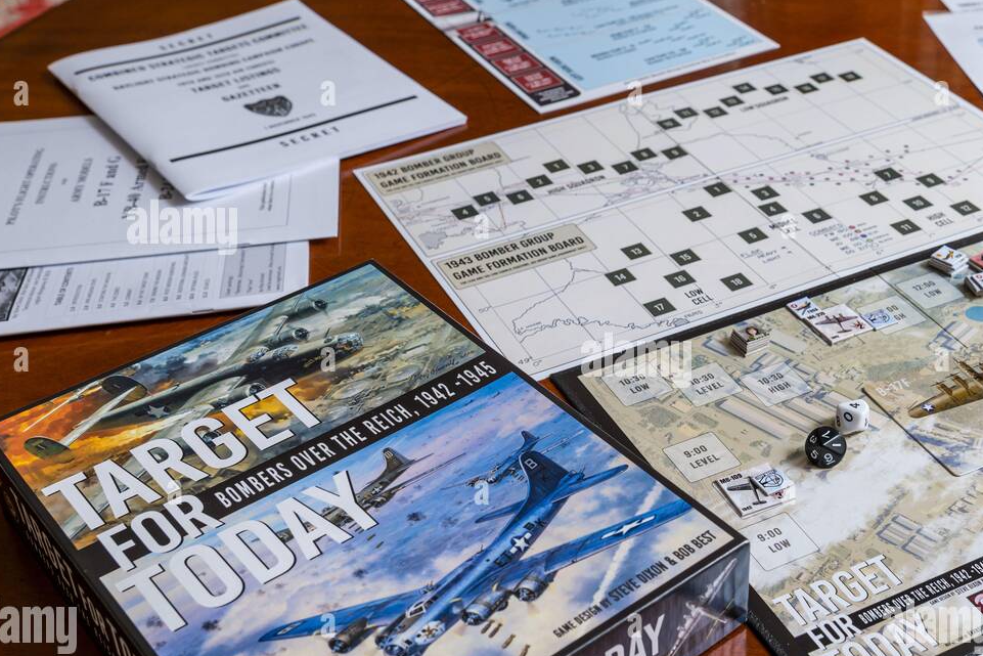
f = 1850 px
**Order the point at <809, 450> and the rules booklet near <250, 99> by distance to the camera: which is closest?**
point at <809, 450>

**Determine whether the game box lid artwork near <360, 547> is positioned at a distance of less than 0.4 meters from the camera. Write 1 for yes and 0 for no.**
0

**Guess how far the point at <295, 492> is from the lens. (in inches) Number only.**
35.7

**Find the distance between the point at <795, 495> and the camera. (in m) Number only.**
0.971

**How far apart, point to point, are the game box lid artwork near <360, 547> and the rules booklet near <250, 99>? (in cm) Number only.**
56.9

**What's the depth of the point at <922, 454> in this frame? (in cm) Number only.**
99.8

